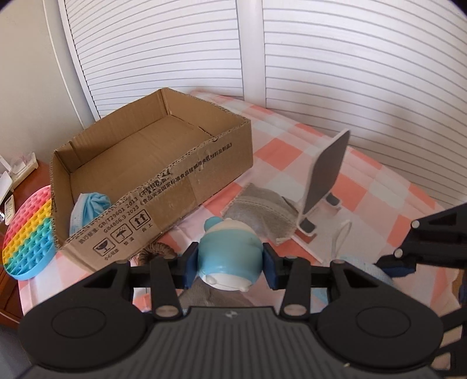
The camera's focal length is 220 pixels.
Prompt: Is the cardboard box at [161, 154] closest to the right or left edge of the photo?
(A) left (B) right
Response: A

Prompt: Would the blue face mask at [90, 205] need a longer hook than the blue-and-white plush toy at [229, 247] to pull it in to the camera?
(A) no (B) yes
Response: B

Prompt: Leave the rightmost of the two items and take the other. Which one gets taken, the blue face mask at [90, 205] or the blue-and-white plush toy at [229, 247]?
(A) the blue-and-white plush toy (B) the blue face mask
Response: B

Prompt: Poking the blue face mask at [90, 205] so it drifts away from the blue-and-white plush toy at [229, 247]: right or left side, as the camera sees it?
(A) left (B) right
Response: B

